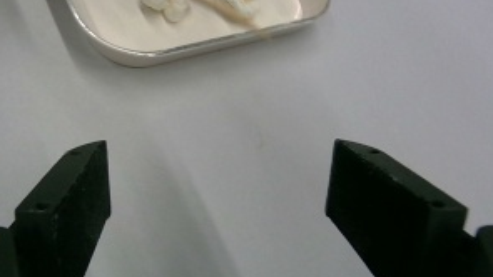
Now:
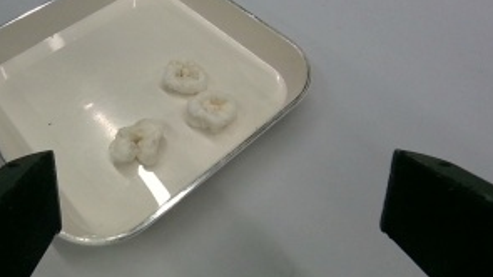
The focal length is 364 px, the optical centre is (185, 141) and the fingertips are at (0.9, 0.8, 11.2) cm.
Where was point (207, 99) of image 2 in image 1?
out of view
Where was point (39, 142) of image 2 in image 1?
out of view
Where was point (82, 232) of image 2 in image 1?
[97, 35]
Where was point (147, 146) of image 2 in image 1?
[179, 2]
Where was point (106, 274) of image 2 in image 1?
[108, 86]
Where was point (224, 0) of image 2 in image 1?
out of view
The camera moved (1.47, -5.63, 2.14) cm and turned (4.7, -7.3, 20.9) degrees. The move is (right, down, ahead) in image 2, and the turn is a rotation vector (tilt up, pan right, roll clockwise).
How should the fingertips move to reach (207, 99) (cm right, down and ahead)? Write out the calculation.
In image 1: out of view, so can't triangulate
Depth by eye ≈ 18.3 cm
Right of the camera = (x - centre x) * depth / focal length = (207 - 185) * 18.3 / 364 = 1.1 cm
Down from the camera = (y - centre y) * depth / focal length = (99 - 141) * 18.3 / 364 = -2.1 cm
Offset = (right, down, depth) - fingertips = (1.1, -2.1, 18.3) - (0.9, 0.8, 11.2) = (0.2, -2.9, 7.1) cm
If I closed now, would that point be between the fingertips? no
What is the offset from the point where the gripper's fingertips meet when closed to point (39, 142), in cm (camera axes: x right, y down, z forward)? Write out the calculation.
In image 1: out of view, so can't triangulate
Depth by eye ≈ 18.3 cm
Right of the camera = (x - centre x) * depth / focal length = (39 - 185) * 18.3 / 364 = -7.3 cm
Down from the camera = (y - centre y) * depth / focal length = (142 - 141) * 18.3 / 364 = 0.1 cm
Offset = (right, down, depth) - fingertips = (-7.3, 0.1, 18.3) - (0.9, 0.8, 11.2) = (-8.2, -0.7, 7.1) cm
If I closed now, would that point be between the fingertips? no
